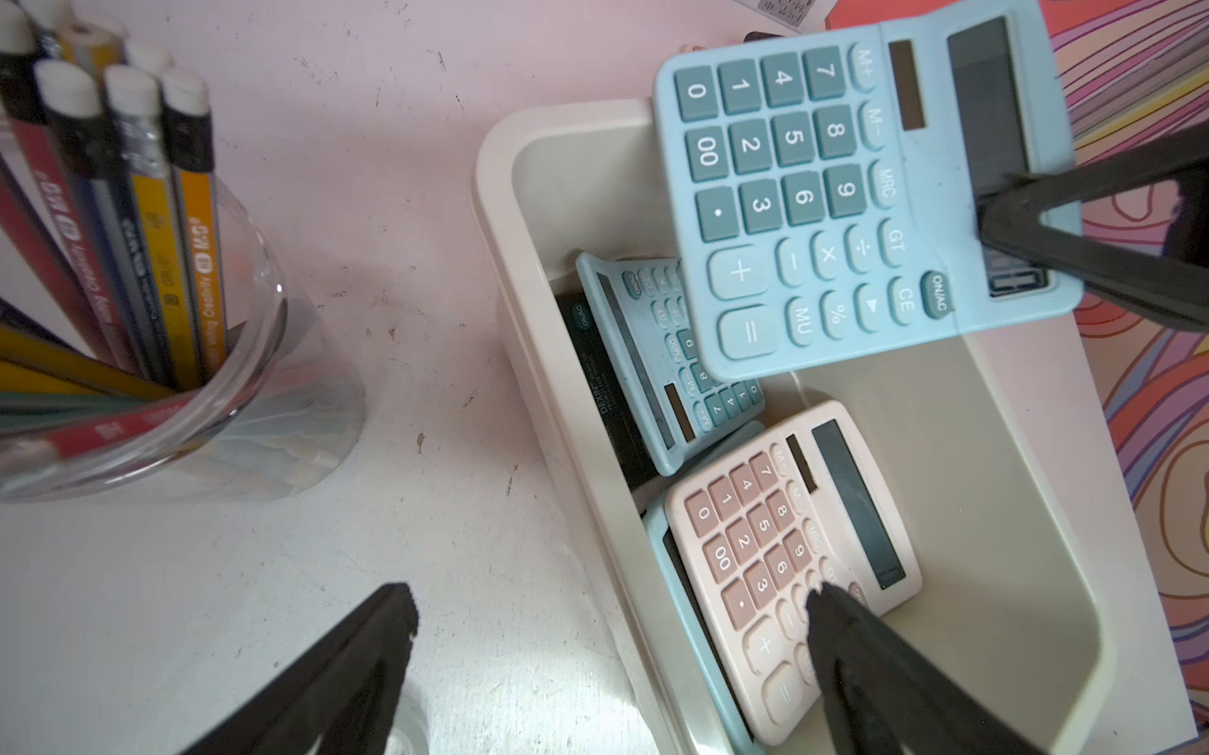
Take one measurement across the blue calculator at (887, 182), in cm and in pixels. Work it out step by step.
Physical size ≈ 15.8 cm
Edge pixels: (674, 224), (1072, 147)
Size in the image = sqrt((1072 - 674)^2 + (224 - 147)^2) = 405 px
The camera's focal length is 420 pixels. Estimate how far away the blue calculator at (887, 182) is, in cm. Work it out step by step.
Distance = focal length * physical size / size in the image = 420 * 15.8 / 405 = 16.4 cm
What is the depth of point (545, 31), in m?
0.35
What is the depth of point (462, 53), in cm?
31.6
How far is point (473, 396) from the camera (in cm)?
25.7
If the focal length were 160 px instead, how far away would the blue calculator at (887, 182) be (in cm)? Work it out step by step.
Distance = focal length * physical size / size in the image = 160 * 15.8 / 405 = 6.2 cm
